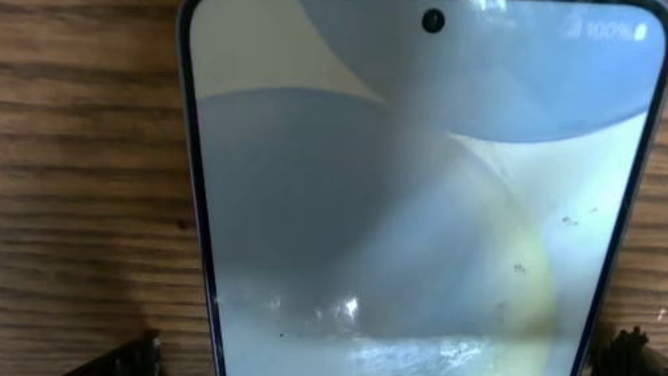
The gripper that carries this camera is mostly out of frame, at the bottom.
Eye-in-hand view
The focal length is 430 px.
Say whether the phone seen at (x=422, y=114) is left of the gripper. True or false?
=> false
